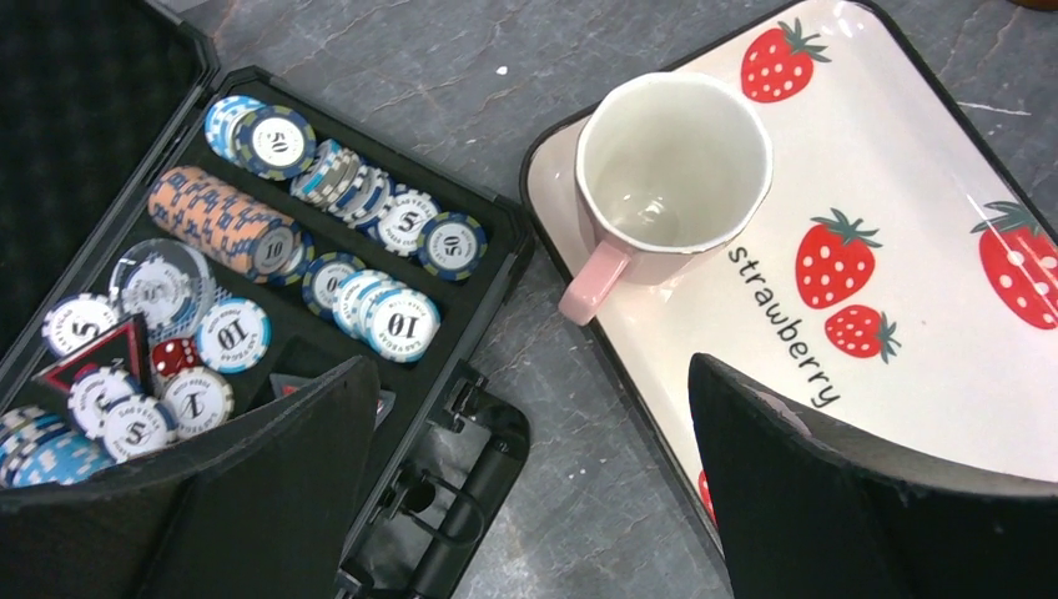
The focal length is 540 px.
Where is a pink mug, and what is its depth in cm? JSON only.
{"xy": [674, 142], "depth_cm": 26.8}
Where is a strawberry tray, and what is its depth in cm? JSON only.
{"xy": [876, 300], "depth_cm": 32.6}
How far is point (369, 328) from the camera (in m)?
0.29
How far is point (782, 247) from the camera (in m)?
0.33
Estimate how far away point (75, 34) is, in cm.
29.2
